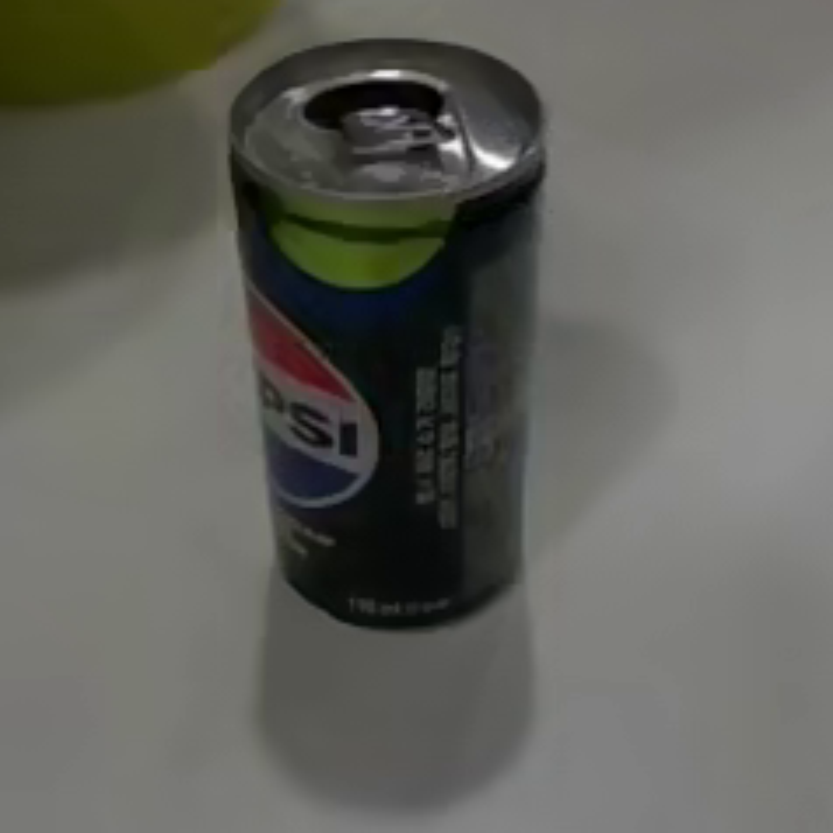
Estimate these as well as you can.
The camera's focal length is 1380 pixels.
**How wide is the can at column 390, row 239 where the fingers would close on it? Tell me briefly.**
47 mm

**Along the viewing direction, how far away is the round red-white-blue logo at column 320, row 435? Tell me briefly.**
Estimated at 241 mm.

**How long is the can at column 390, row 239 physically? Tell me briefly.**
close to 110 mm

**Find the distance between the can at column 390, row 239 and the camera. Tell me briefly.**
It's roughly 210 mm from the lens.

